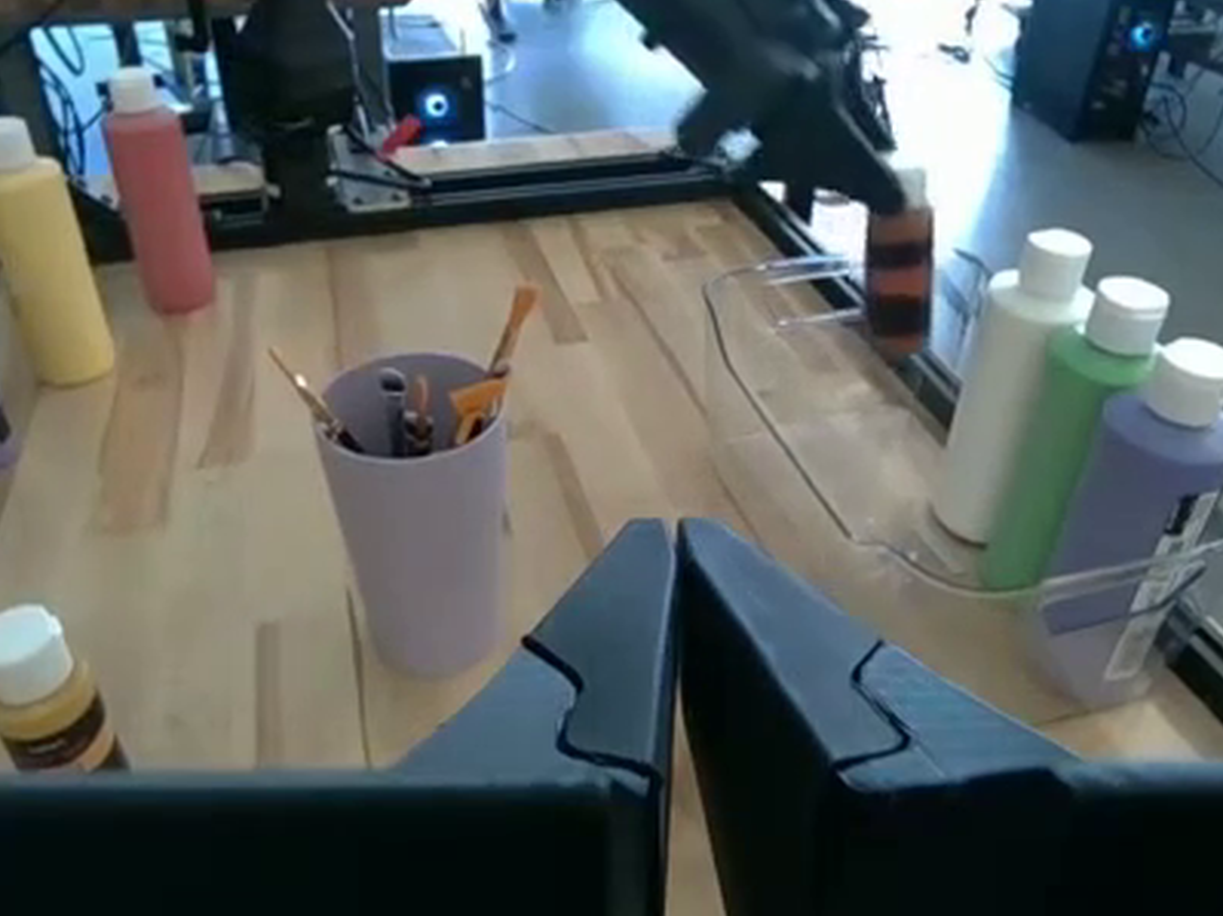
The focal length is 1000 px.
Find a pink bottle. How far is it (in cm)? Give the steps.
Location: (145, 127)
Edge pixels: (129, 70), (183, 312)
Size in the image = sqrt((183 - 129)^2 + (312 - 70)^2) = 248 px
Physical size ≈ 16.5 cm
Distance = focal length * physical size / size in the image = 1000 * 16.5 / 248 = 66.5 cm
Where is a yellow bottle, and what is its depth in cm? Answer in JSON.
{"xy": [22, 194], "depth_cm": 55.7}
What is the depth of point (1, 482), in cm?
54.7
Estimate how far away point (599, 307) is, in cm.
72.0
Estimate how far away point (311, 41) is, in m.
0.708
